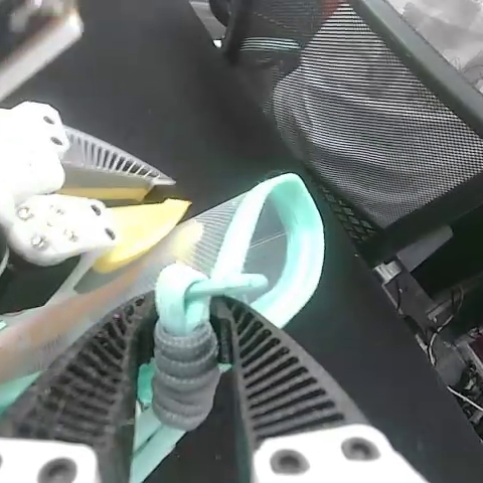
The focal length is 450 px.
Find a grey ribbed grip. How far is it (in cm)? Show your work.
Position in the image: (187, 372)
Opposite edges: (154, 376), (218, 376)
Size in the image = 218 − 154 = 64 px
Real size ≈ 1.7 cm
Depth = focal length × real size ÷ size in the image = 450 × 1.7 ÷ 64 = 12.0 cm
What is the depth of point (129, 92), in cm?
45.8
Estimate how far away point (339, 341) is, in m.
0.43
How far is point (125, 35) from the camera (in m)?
0.50
